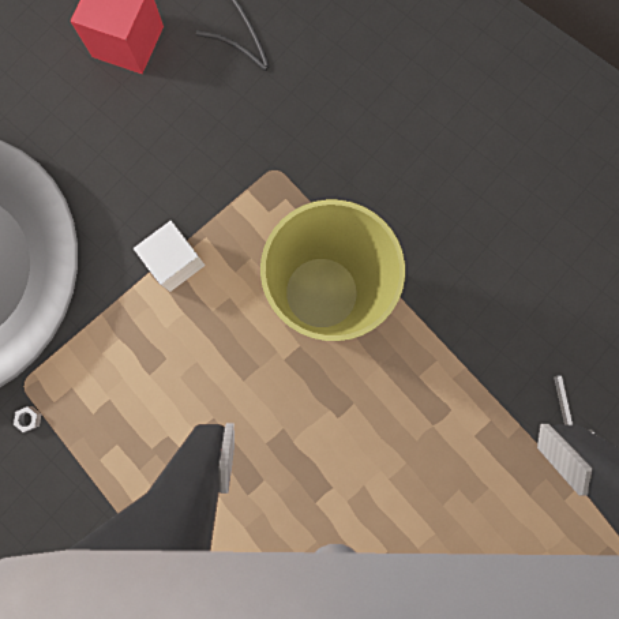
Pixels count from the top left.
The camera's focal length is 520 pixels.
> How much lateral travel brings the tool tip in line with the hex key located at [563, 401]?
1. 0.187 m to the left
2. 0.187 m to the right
2
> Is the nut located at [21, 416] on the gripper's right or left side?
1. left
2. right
1
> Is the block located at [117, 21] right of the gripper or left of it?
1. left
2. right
1
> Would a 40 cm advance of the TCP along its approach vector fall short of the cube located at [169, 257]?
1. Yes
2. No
2
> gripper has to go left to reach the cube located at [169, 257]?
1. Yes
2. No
1
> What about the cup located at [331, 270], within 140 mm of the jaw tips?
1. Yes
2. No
2
